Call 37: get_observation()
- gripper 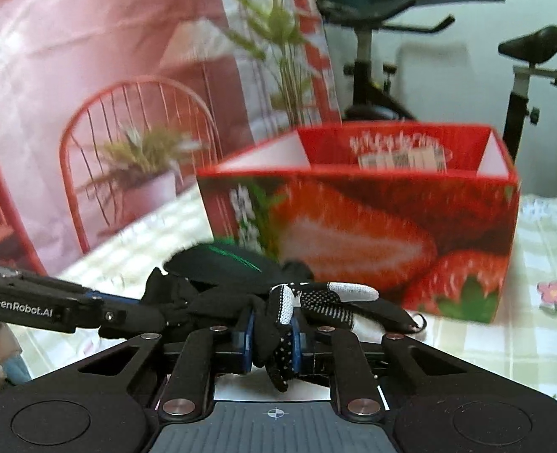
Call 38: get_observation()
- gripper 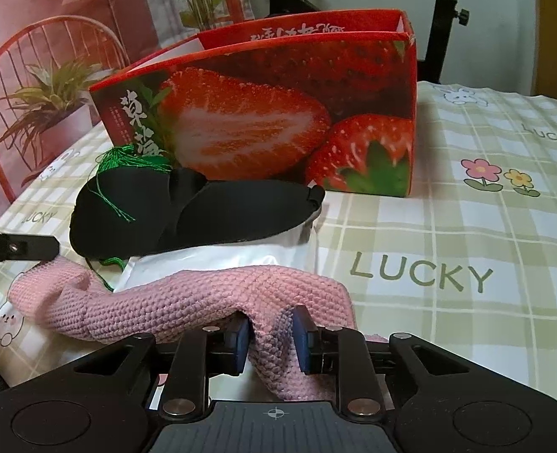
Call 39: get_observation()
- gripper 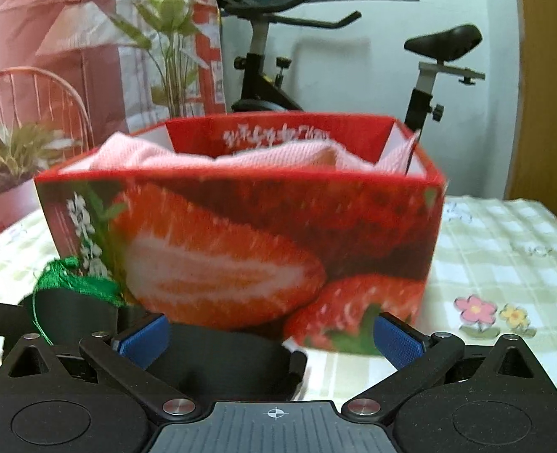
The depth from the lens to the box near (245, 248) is 183 mm.
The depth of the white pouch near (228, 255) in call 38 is 208 mm.
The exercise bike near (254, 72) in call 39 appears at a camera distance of 1043 mm.
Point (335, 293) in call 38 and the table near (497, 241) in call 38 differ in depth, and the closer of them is point (335, 293) in call 38.
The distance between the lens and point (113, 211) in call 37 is 665 mm.
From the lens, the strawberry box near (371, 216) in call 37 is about 240 mm away.
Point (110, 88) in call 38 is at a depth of 258 mm.
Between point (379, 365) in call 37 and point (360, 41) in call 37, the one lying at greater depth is point (360, 41) in call 37.
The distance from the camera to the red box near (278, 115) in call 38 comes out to 227 mm.
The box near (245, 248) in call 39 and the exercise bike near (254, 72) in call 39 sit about 1034 mm from each other.
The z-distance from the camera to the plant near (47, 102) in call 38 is 528 mm.
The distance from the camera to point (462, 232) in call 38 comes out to 199 mm.
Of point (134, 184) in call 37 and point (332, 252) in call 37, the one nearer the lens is point (332, 252) in call 37.
